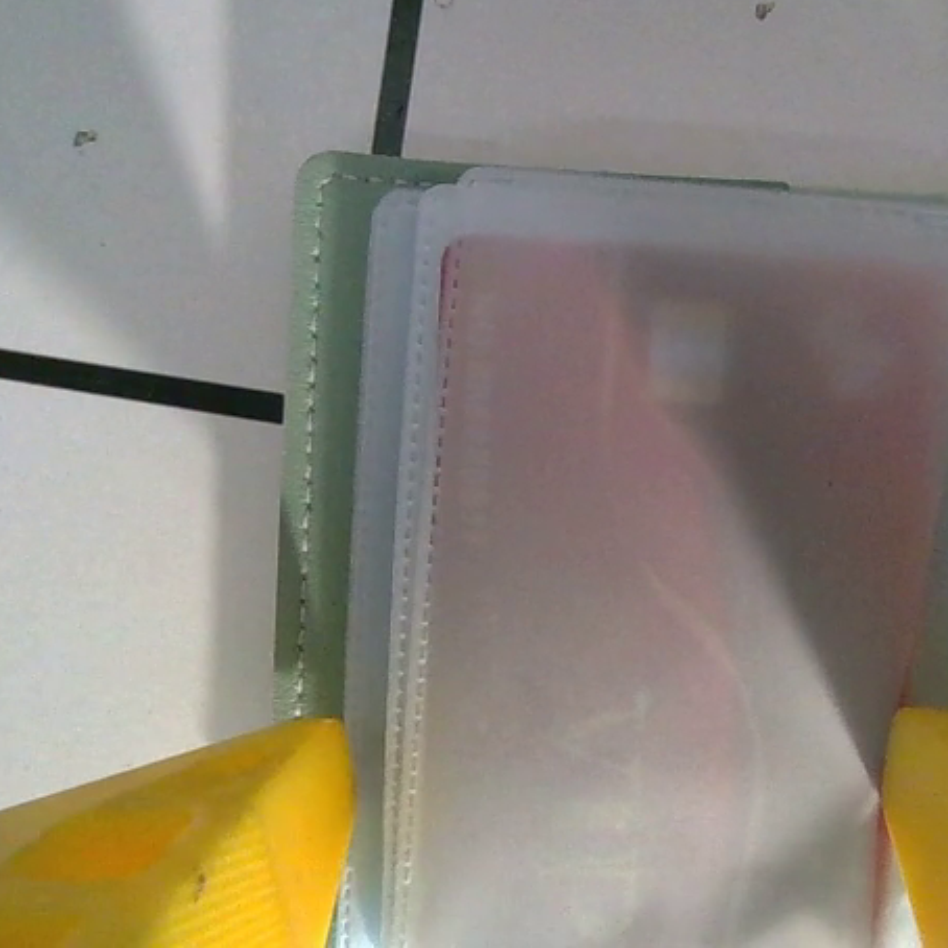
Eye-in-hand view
Operator: Counting pixel columns from the left edge, does the red plastic credit card @ (662, 573) come before the middle column?
Robot: no
Operator: Scanning sideways across the image, starting from which edge, right or left, would the red plastic credit card @ (662, 573) turn up later?
Robot: left
Operator: With the camera held level facing south, which way from centre lies the pale grey-green bifold card holder @ (316, 470), east or west?
Robot: east
